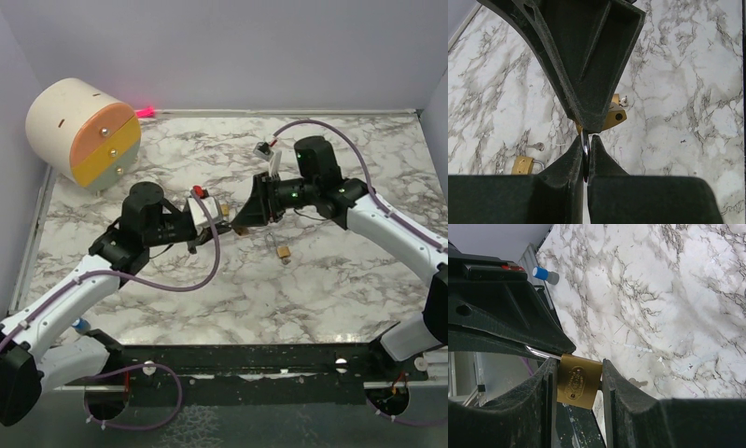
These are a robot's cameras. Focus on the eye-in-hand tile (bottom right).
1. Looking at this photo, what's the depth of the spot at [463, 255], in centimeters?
14.7 cm.
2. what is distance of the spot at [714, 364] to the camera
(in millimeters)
274 mm.
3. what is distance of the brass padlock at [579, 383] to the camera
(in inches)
5.8 in.
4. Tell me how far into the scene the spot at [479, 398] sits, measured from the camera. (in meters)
0.793 m.
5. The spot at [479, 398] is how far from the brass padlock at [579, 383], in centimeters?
82.5 cm.
